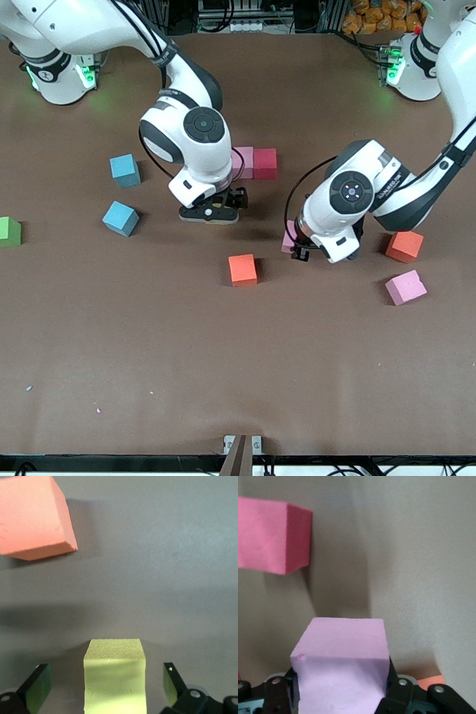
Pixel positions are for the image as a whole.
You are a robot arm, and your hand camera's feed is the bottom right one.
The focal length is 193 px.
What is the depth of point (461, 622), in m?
0.224
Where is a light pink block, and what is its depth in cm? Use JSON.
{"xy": [344, 669], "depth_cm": 11.8}
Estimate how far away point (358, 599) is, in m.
0.231
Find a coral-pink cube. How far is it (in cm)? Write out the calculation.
Pixel: (262, 533)
Edge pixels: (258, 570), (267, 500)
Span in the image = √((267 - 258)² + (570 - 500)²) = 71 px
Real span ≈ 5.9 cm
Distance from the camera = focal length × real span / span in the image = 193 × 5.9 / 71 = 16.0 cm
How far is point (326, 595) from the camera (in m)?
0.234
